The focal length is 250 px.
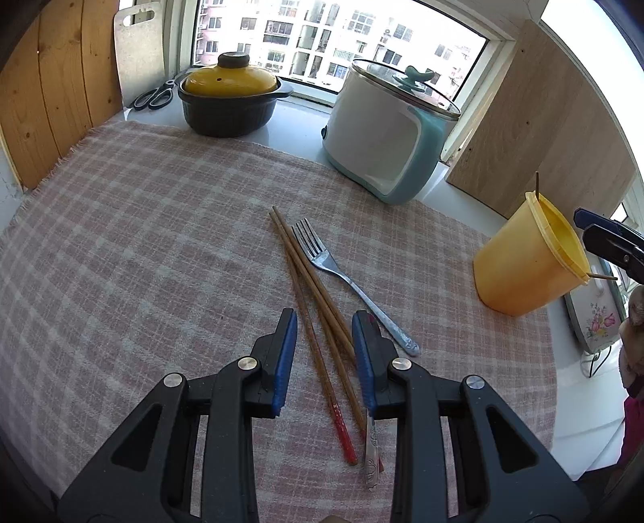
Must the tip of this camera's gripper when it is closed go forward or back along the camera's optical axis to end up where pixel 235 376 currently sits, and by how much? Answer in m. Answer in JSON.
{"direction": "back", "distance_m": 0.061}

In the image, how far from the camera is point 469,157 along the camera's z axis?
38.6 centimetres

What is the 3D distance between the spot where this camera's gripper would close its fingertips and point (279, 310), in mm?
91

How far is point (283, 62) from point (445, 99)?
0.368 meters

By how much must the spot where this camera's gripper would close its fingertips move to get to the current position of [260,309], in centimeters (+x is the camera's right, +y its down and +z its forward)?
(-5.4, 1.4, 7.7)

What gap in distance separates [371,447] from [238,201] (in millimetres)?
281

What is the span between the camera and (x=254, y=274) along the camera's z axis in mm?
224

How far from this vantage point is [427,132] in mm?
219

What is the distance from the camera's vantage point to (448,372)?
8.53 inches

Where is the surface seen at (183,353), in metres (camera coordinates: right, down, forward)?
(-0.113, 0.081, 0.167)

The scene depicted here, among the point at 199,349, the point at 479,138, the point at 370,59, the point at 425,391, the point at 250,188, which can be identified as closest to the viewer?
the point at 425,391

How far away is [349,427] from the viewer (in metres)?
0.169

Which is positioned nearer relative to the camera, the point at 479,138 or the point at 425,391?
the point at 425,391

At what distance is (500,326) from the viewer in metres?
0.270

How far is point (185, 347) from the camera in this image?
0.558 feet

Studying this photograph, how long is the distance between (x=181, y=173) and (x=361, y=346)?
294 millimetres

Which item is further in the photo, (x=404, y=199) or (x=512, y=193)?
(x=512, y=193)

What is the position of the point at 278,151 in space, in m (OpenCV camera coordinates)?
(-0.063, -0.147, 0.332)

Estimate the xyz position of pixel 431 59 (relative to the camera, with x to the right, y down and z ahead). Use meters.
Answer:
(0.224, -0.402, 0.356)

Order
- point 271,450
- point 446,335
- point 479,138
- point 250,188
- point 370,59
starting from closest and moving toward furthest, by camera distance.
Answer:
1. point 271,450
2. point 446,335
3. point 250,188
4. point 479,138
5. point 370,59

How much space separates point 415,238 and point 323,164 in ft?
0.548

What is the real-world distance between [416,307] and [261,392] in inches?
8.71

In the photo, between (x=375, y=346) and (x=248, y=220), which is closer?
(x=375, y=346)

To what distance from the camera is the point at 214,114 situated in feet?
0.912

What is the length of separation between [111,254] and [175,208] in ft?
0.293

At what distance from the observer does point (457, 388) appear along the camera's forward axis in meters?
0.065

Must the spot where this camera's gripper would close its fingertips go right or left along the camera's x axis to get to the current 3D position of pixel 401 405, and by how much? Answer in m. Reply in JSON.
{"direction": "right", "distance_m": 0.025}
